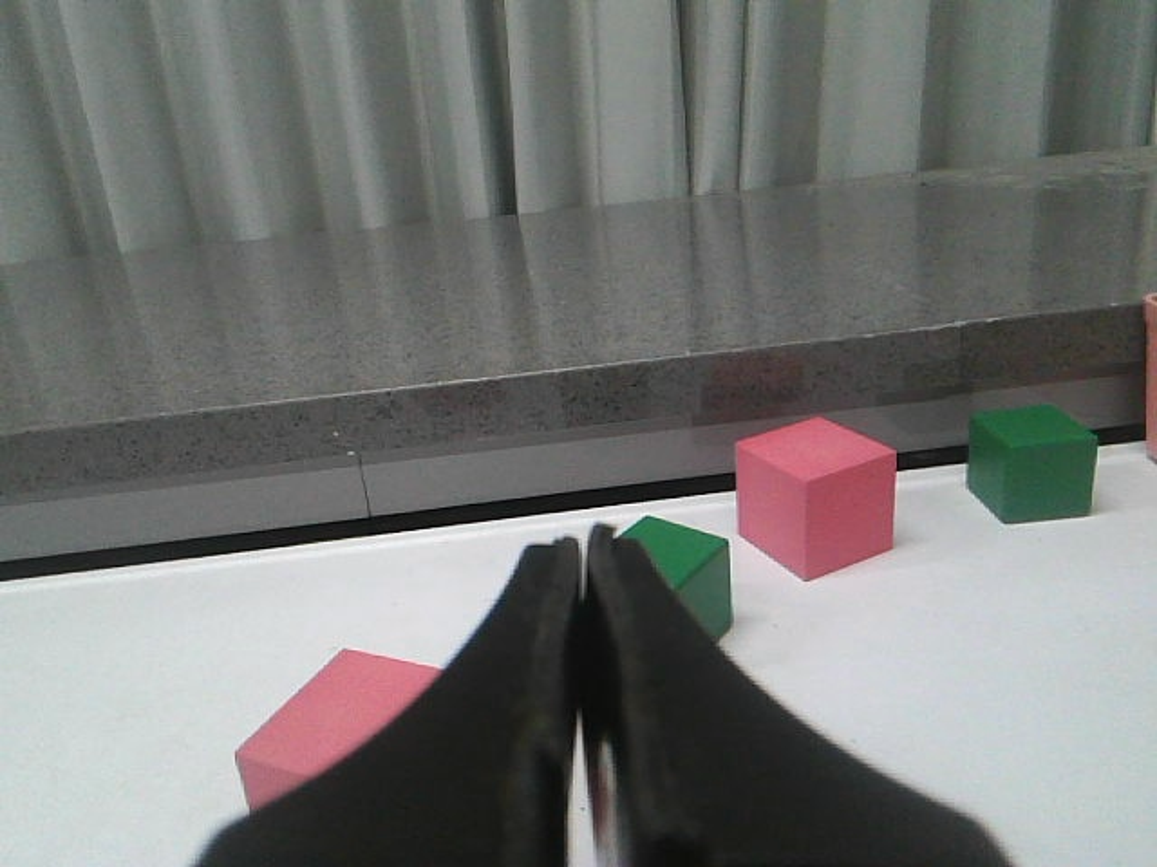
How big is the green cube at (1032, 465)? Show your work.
True span ≈ 6.6 cm
Edges: (1032, 407), (1032, 521)
Apparent span = 521 − 407 = 114 px
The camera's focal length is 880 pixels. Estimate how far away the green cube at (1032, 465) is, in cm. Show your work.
Depth = focal length × true span / apparent span = 880 × 6.6 / 114 = 50.9 cm
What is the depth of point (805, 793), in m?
0.06
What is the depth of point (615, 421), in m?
0.54
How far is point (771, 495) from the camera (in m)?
0.48
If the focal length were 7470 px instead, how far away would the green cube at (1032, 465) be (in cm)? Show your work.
Depth = focal length × true span / apparent span = 7470 × 6.6 / 114 = 432.5 cm
